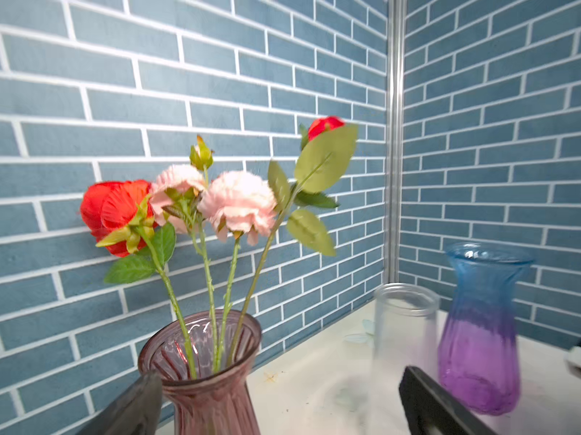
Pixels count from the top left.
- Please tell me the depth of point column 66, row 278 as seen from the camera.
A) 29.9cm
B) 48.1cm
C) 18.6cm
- A) 29.9cm
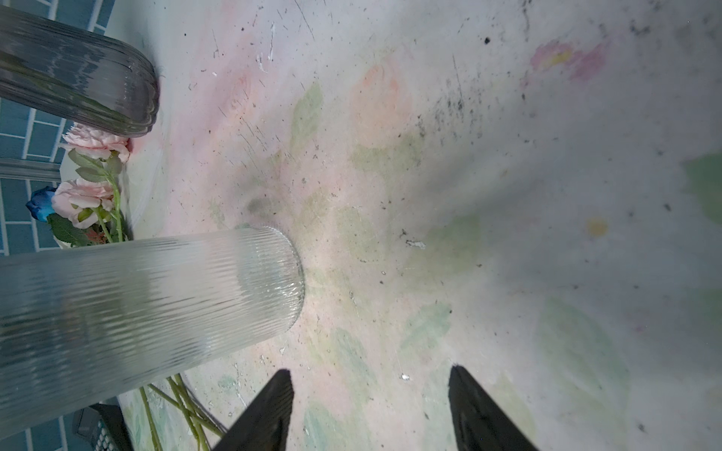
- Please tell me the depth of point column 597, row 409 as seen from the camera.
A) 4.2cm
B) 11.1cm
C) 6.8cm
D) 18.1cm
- B) 11.1cm
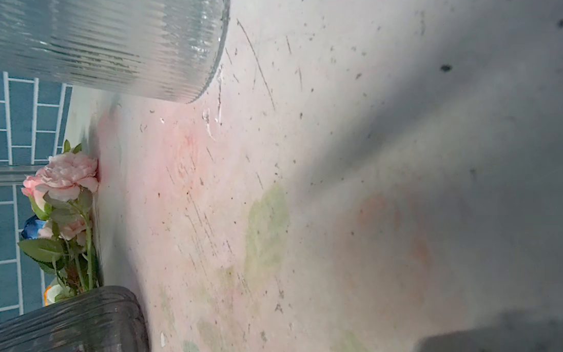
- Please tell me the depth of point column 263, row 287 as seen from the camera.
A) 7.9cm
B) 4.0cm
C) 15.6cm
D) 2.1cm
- C) 15.6cm
